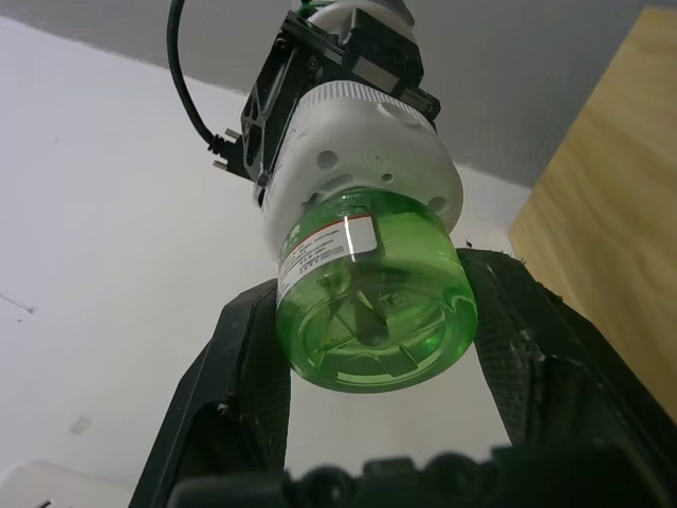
Operator: which is nearer, pixel x=396, y=254 or pixel x=368, y=197
Robot: pixel x=396, y=254
Operator: How much farther away does pixel x=328, y=363 sit than pixel x=524, y=363? (in centimetres)
Robot: 2.4 centimetres
Operator: Checking: how far is pixel x=332, y=100 from my camera right now? (in centimetres)
Robot: 10.8 centimetres
